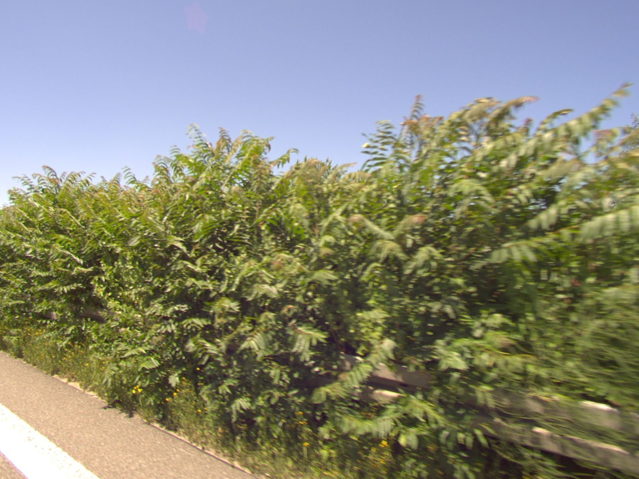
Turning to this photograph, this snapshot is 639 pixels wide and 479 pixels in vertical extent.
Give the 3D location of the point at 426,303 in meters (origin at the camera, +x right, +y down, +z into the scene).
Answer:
(0.60, 0.35, 2.50)

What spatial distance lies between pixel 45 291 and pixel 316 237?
1695cm

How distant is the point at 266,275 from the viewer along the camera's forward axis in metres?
3.17

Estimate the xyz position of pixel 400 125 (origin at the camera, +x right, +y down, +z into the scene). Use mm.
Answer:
(634, -877, 3456)

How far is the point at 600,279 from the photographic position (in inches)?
87.9

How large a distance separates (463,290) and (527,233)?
0.46 meters

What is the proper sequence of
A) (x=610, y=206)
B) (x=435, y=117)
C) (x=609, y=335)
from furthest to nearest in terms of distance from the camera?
(x=435, y=117) > (x=610, y=206) > (x=609, y=335)

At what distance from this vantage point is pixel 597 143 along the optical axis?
227 cm

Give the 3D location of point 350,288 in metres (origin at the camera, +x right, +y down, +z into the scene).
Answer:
(0.20, 0.33, 2.92)

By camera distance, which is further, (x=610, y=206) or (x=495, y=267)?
(x=495, y=267)

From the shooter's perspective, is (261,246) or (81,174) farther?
(81,174)

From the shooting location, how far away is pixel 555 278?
7.82 feet

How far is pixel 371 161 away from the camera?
3.60 metres

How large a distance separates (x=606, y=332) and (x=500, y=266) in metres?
0.68

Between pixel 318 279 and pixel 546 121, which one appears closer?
pixel 546 121

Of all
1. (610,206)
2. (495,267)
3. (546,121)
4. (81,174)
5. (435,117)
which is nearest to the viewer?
(610,206)

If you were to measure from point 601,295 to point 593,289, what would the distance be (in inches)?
4.9

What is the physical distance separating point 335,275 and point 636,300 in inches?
57.0

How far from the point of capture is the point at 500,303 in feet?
8.18

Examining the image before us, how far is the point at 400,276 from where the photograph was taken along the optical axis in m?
2.80

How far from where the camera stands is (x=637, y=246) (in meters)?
2.48

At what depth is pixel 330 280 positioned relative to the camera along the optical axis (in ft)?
10.5

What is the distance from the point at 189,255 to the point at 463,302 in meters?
2.67
